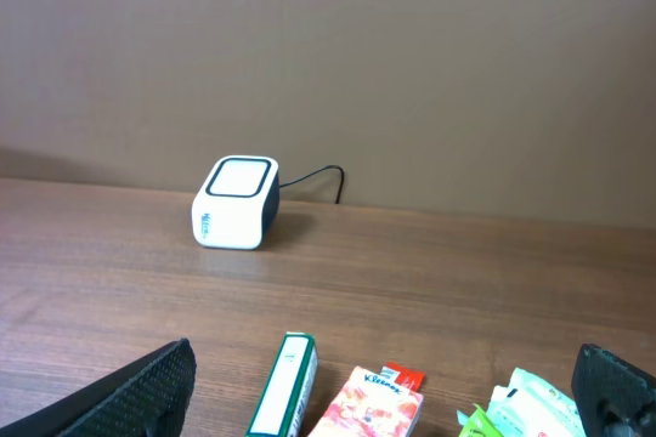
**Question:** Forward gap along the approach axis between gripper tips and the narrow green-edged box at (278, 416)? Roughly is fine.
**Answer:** approx. 10 centimeters

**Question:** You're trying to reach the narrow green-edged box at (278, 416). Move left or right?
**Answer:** left

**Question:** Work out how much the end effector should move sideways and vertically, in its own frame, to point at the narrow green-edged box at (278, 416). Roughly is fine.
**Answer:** left 7 centimeters, down 15 centimeters

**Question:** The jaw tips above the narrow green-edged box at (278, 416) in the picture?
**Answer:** yes

